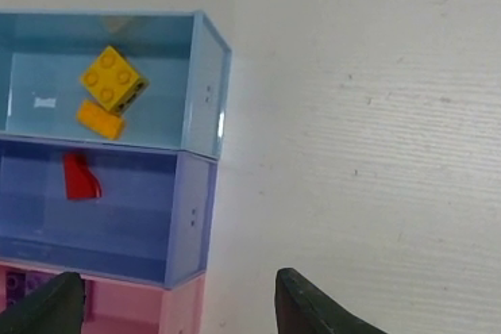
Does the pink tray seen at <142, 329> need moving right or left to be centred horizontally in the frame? right
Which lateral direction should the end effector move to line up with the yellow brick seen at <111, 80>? left
